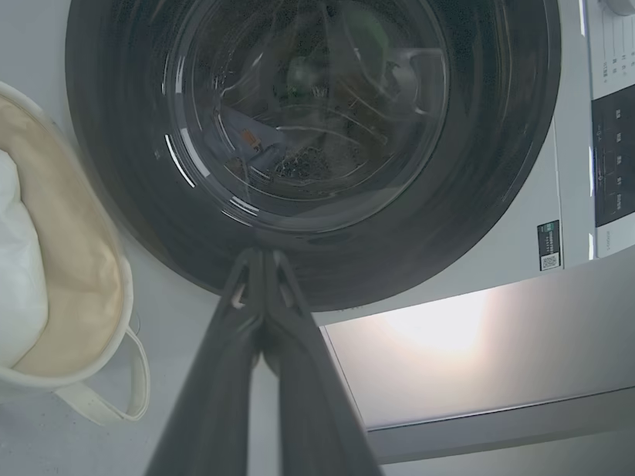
how far the black sticker located at (548, 245) from the spot at (29, 28) Answer: approximately 63.8cm
I'd like to know the distance between the spot at (453, 249) and the spot at (525, 115). Answer: approximately 14.9cm
How far into the scene is the black sticker located at (548, 245), counting from the camera? Answer: approximately 48.2cm
Distance, the spot at (211, 253) to the spot at (487, 50)? Answer: approximately 36.0cm
Could you estimate how far the spot at (453, 249) is from the camera? Answer: approximately 42.9cm
What depth does the camera see the spot at (437, 49) at? Answer: approximately 38.4cm
Could you work out the distance between the spot at (437, 49) and the spot at (1, 59)? Answer: approximately 47.9cm
Estimate the distance between the camera and the spot at (1, 59). Answer: approximately 37.3cm
